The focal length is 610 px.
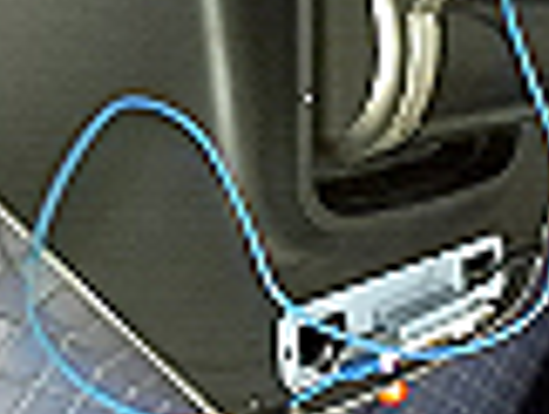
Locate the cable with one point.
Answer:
(145, 105)

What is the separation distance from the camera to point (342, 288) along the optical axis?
394mm

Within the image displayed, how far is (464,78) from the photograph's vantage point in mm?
308

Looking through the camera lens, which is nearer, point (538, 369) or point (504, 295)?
point (504, 295)

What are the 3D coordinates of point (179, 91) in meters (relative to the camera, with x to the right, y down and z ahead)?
(-0.047, -0.059, 0.320)

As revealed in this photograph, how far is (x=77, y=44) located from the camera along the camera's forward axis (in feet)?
0.954

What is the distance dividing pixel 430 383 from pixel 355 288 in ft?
2.496

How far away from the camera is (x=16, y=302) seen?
0.629m

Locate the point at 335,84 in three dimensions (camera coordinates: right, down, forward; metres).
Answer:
(0.032, -0.063, 0.314)

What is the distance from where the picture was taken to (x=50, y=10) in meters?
0.283

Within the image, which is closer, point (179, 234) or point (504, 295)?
point (179, 234)

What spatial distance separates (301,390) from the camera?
15.03 inches

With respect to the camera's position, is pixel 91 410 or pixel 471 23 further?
pixel 91 410

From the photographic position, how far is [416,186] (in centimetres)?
41.9

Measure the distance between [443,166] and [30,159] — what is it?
0.293 metres

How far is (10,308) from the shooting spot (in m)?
0.626

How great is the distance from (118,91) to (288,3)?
0.305 ft

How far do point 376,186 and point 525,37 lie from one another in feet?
0.467
